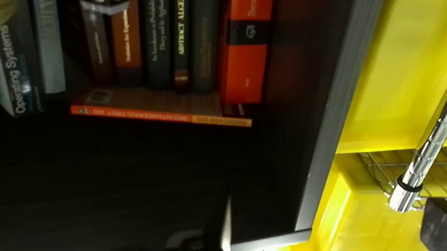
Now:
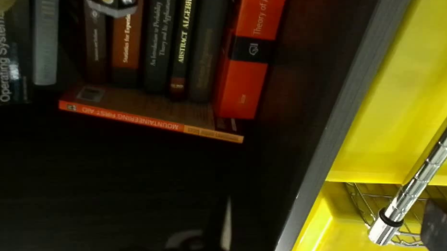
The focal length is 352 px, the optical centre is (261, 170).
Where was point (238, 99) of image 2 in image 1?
[242, 84]
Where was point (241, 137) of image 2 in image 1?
[249, 121]
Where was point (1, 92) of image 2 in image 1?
[16, 104]
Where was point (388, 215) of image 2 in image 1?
[406, 181]
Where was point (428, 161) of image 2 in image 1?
[440, 121]
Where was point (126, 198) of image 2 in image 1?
[146, 193]
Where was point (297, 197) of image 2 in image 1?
[310, 172]
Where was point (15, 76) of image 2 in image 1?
[27, 87]
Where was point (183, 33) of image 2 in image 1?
[180, 25]
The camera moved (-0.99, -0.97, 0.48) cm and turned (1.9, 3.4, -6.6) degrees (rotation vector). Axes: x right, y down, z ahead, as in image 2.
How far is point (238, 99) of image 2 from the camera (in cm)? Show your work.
Same point in image 1: (242, 84)
Lens distortion: small
Corrected for the turn = (242, 84) rotated by (-1.9, -3.4, 6.6) degrees = (231, 93)
Parallax in x = 231 - 238 = -7 px, too small to triangulate
Estimated depth ~ 46.9 cm
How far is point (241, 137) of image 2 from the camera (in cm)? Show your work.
Same point in image 1: (249, 121)
Lens distortion: small
Corrected for the turn = (249, 121) rotated by (-1.9, -3.4, 6.6) degrees = (233, 130)
Parallax in x = 233 - 241 = -8 px, too small to triangulate
Estimated depth ~ 45.6 cm
